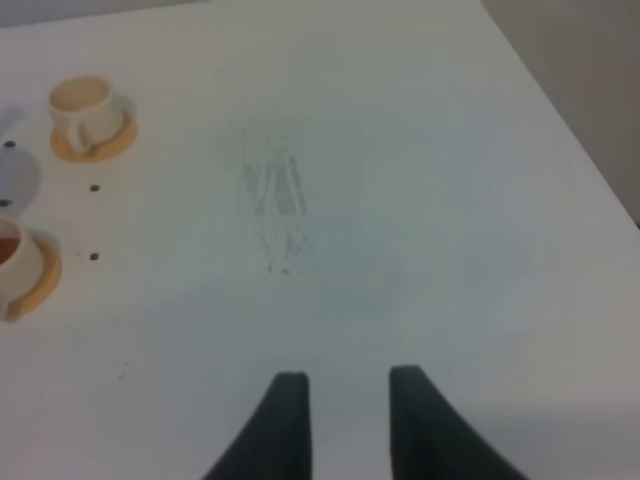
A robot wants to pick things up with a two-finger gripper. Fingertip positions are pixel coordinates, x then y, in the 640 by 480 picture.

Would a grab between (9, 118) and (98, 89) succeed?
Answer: No

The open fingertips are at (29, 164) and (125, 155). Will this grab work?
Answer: No

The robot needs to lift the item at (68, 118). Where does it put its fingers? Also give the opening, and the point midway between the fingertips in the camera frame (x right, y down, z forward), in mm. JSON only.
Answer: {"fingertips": [[43, 135], [135, 106]], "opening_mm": 72, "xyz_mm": [-177, -96, 473]}

